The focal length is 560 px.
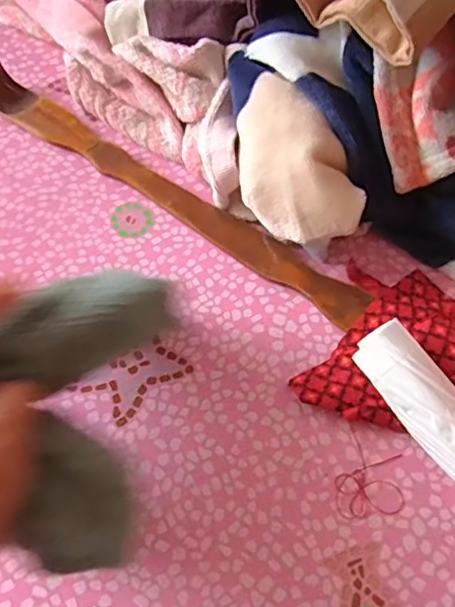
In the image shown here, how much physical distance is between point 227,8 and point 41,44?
0.196m

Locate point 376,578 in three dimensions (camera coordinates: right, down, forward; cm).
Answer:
(8.8, 16.3, 31.6)

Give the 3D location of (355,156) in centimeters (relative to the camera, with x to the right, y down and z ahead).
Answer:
(8.8, -9.9, 37.8)

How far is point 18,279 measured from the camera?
0.420m

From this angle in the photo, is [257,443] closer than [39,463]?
No

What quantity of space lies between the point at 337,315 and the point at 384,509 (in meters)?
0.133

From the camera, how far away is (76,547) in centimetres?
25.2

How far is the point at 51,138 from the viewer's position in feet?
1.559

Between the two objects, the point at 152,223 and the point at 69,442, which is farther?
the point at 152,223

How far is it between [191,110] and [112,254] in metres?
0.125

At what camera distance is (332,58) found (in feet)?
1.302

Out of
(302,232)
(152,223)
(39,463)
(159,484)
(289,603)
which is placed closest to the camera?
(39,463)

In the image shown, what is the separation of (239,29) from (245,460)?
1.033ft

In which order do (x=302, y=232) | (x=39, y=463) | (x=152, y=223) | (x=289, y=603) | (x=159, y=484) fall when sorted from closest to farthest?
(x=39, y=463) < (x=289, y=603) < (x=159, y=484) < (x=302, y=232) < (x=152, y=223)

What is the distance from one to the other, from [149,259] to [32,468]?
0.210 metres

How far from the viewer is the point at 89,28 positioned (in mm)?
479

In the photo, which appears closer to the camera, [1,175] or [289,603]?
[289,603]

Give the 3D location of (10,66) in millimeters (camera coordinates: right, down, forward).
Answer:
(-192, -210, 525)

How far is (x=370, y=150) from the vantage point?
383mm

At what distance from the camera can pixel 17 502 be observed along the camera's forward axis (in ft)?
0.795

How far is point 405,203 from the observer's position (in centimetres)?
39.4

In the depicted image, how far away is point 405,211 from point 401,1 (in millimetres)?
138

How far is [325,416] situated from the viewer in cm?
36.6
